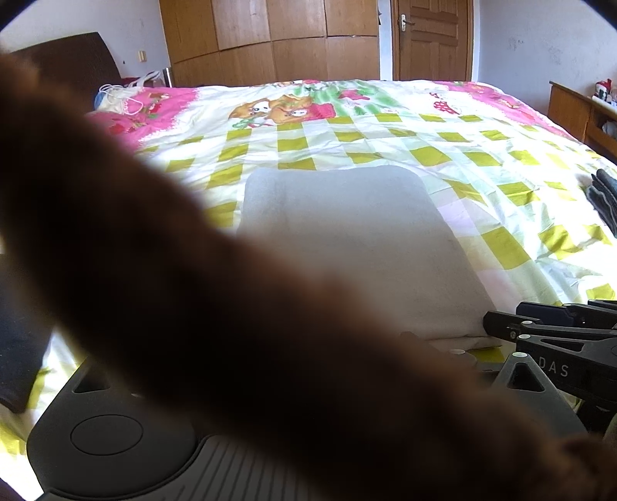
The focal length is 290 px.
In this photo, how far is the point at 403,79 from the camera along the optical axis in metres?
2.366

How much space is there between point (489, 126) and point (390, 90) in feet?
1.346

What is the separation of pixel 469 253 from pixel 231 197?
11.49 inches

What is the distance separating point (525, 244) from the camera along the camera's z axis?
0.270m

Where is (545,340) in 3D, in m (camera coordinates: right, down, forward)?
(0.115, 0.037, 0.102)

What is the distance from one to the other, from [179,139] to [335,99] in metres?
0.442

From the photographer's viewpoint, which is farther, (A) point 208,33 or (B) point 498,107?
(A) point 208,33

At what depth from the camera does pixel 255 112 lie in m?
0.705

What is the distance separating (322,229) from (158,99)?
46.88 inches

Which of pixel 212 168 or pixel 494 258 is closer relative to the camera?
pixel 494 258

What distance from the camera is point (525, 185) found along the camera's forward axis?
13.63 inches

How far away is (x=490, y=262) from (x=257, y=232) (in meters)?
0.227

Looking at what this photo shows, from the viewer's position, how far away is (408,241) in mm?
242

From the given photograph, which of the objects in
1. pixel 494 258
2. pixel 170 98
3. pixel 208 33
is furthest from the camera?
pixel 208 33

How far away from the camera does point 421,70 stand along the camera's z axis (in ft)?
7.509

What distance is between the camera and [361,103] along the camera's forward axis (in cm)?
66.4

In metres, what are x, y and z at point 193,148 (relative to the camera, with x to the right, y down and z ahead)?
(-0.245, -0.247, 0.538)

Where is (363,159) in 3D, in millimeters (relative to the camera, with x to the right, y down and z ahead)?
(80, -159, 408)

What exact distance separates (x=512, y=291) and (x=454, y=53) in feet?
10.487

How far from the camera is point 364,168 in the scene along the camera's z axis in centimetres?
31.4

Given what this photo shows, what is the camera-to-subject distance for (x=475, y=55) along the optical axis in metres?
2.076

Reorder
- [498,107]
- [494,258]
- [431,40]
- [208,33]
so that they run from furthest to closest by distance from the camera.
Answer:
[431,40]
[208,33]
[498,107]
[494,258]

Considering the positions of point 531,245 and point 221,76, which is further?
point 221,76
